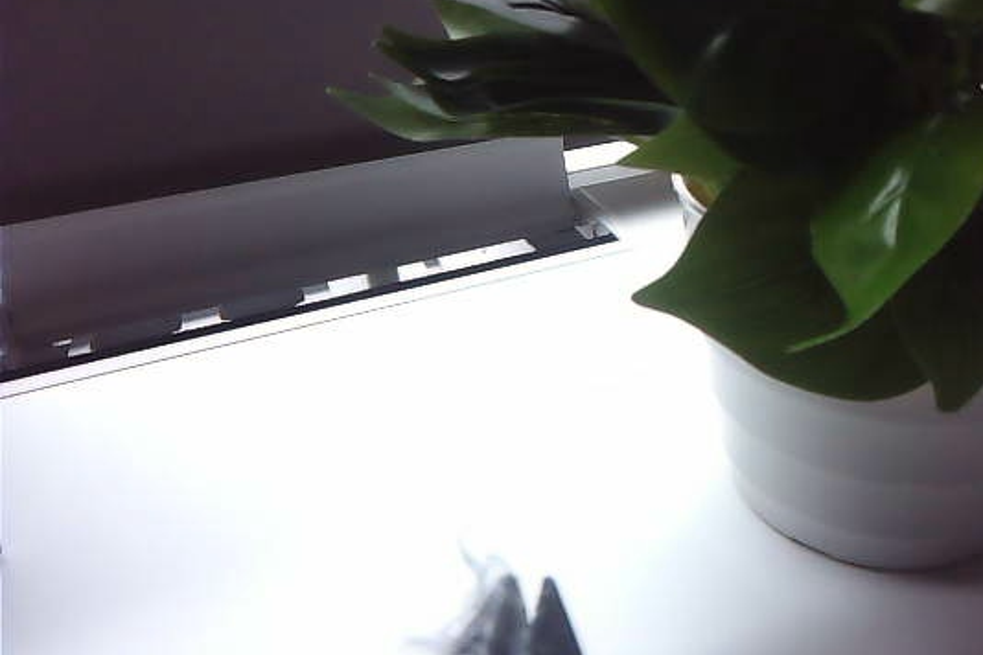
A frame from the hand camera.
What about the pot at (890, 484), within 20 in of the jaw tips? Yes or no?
yes
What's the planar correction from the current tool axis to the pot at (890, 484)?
4.1 in right, 4.7 in down
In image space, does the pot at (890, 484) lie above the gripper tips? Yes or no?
yes
